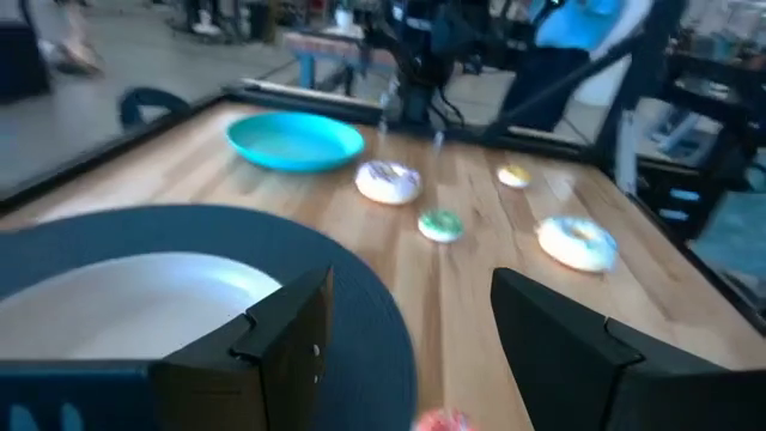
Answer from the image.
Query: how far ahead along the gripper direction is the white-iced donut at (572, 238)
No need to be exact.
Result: 31 cm
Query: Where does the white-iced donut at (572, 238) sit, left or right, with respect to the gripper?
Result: right
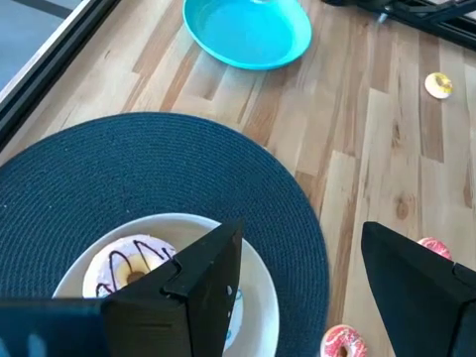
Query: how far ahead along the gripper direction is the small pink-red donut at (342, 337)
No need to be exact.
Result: 16 cm
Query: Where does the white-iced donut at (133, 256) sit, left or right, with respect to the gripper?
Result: left
